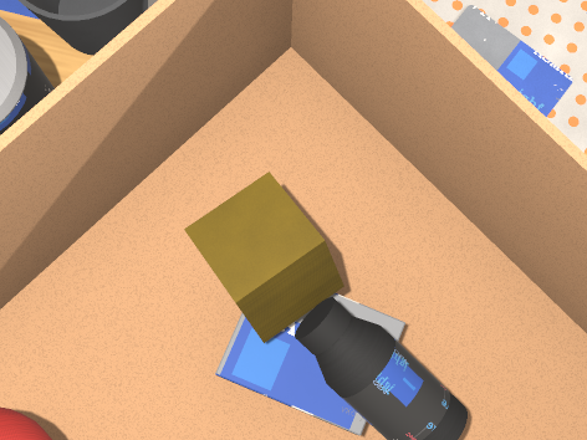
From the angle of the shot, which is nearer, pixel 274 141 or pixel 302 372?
pixel 302 372

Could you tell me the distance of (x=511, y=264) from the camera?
1.763 ft

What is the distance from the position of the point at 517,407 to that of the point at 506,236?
0.104 meters

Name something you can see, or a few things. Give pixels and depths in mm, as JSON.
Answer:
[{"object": "cube", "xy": [266, 256], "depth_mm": 443}, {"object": "bottle", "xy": [383, 382], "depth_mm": 453}]

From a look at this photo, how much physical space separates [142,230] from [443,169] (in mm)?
187

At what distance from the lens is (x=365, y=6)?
43.3cm

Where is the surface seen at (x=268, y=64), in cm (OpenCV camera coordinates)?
(-1.6, -9.9, 55.7)

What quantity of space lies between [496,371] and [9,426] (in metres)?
0.280

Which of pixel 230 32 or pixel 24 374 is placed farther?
pixel 24 374

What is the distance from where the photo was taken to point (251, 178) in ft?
1.792

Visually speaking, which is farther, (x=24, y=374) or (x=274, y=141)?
(x=274, y=141)

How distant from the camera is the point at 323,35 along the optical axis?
505 mm

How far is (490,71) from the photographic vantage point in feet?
1.267

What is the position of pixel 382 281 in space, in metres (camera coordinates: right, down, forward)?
(0.055, 0.038, 0.533)

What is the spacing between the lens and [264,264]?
0.442 metres

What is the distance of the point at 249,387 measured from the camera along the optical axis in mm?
490

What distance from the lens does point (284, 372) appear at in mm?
492

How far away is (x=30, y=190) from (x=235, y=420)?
184 mm
